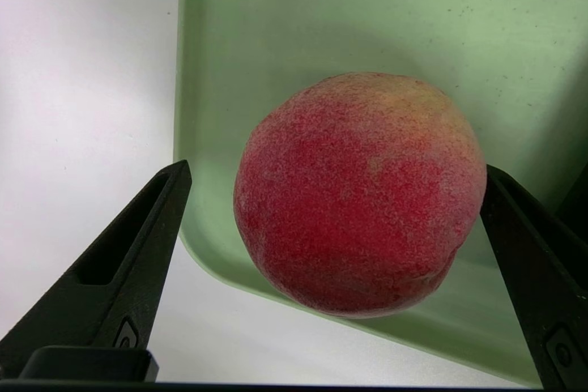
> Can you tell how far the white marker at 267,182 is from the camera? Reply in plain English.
I can't spot any white marker.
> Find the tray and give the pixel.
384,29
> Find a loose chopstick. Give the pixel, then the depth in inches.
I can't answer that: there isn't a loose chopstick in the photo.
> Judging by the image, how wide do you think the peach at 359,194 is? Reply in plain English.
2.3 inches or so.
